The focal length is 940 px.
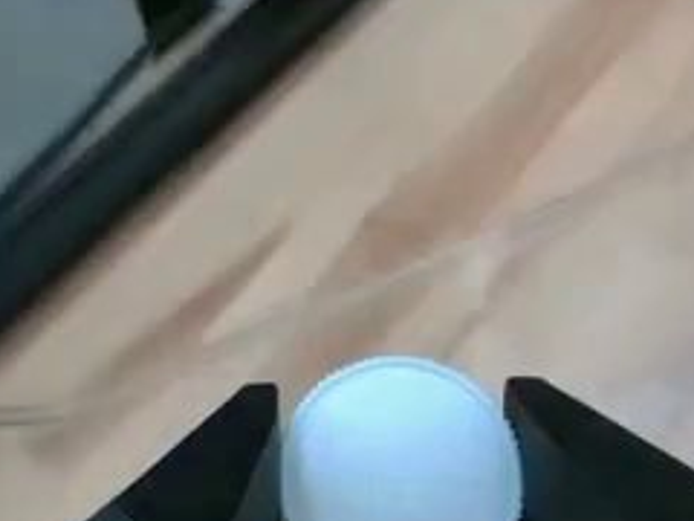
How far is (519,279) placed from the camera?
0.925ft

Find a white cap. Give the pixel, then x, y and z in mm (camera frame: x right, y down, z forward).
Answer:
(400,476), at (6, 23, 100)

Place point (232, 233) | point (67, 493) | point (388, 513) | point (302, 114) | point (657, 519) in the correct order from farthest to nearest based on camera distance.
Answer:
1. point (302, 114)
2. point (232, 233)
3. point (67, 493)
4. point (388, 513)
5. point (657, 519)

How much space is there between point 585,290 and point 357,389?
185 millimetres

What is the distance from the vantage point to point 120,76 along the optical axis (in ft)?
1.109

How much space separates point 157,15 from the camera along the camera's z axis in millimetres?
390

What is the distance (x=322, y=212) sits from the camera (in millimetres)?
303

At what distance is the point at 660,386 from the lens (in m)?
0.258

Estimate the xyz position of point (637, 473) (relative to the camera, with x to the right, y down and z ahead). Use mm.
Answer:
(24, 18, 80)

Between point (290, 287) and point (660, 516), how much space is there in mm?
220

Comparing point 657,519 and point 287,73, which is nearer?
point 657,519

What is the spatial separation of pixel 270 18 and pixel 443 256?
116mm

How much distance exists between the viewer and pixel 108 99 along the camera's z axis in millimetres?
328

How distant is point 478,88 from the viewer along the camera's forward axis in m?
0.330

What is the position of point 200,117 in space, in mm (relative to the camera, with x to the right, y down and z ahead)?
(-51, -49, 321)

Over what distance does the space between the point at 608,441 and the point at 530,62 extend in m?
0.266

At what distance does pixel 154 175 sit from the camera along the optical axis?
31.2 centimetres

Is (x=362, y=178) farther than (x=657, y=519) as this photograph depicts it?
Yes
